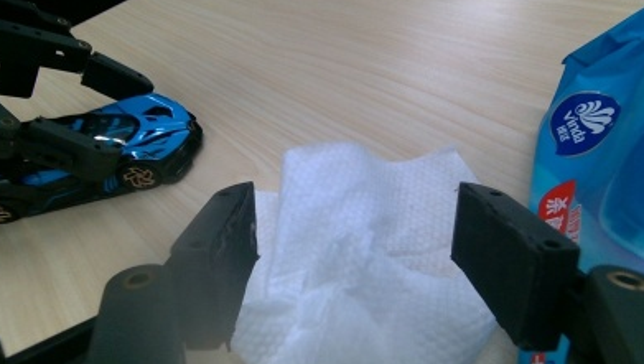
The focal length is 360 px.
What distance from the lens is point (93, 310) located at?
0.168 metres

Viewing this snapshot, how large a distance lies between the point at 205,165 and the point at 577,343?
0.658 ft

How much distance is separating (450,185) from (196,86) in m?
0.206

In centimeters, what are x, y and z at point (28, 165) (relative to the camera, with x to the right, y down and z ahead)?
(-16.6, -0.9, 20.3)

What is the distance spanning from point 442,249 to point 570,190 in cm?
5.5

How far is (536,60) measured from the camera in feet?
0.766

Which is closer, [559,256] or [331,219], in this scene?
[559,256]

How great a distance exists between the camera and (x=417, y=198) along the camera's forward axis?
179 millimetres

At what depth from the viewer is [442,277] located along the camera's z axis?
0.151 meters

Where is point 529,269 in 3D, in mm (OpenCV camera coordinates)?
(40, 17, 68)

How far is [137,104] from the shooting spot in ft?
0.760

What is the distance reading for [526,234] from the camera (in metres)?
0.070

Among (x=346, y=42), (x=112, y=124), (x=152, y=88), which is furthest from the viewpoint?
(x=346, y=42)

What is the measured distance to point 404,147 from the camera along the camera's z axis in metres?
0.203

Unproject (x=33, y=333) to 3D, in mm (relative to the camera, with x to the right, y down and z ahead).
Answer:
(-134, 71, 166)

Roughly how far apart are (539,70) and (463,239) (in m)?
0.189

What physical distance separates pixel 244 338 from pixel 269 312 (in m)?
0.014

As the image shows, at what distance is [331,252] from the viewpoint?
0.165 m

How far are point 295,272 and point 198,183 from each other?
0.088m

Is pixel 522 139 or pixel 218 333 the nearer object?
pixel 218 333

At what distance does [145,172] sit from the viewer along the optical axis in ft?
0.680

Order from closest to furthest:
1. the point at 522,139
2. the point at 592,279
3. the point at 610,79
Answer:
the point at 592,279, the point at 610,79, the point at 522,139

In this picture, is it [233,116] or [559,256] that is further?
[233,116]
